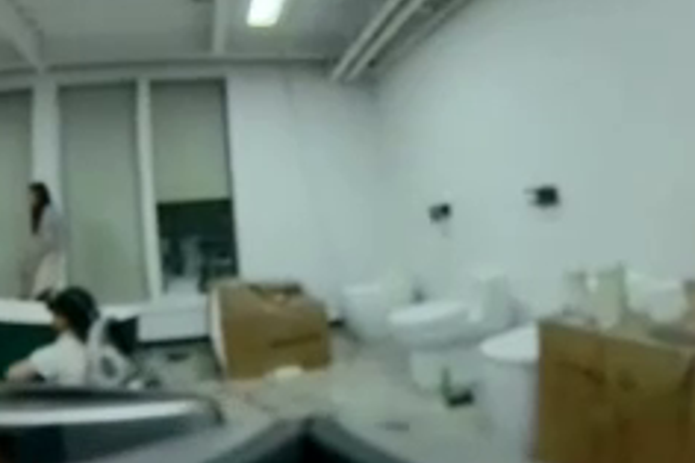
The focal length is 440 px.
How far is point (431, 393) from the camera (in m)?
2.405
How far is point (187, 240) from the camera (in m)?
4.277
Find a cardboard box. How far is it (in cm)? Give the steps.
Position in the image: (269, 325)
Edges: (213, 330), (328, 330)
Apparent size = 328 - 213 = 115 px
Real size: about 83.3 cm
Depth = focal length * real size / apparent size = 440 * 83.3 / 115 = 318.7 cm
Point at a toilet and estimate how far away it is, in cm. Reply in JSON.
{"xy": [440, 337], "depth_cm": 241.7}
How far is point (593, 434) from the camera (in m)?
1.031
